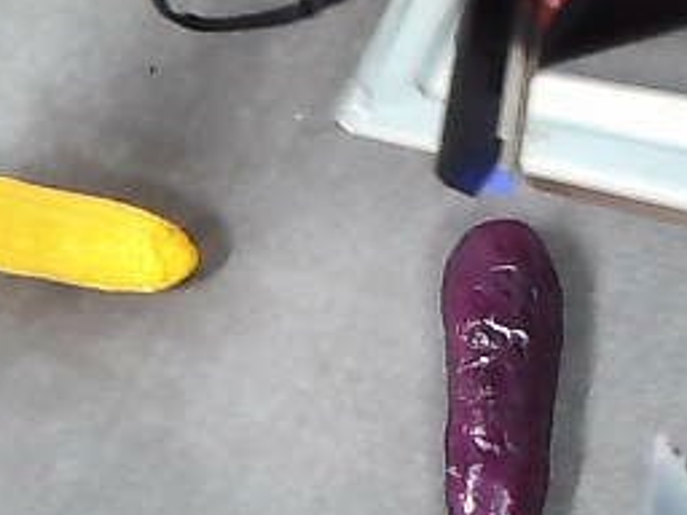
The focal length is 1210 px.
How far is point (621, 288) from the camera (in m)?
0.465
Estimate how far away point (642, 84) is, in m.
0.495
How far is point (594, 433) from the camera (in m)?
0.447
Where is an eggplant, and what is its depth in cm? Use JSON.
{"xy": [500, 277], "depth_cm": 44.4}
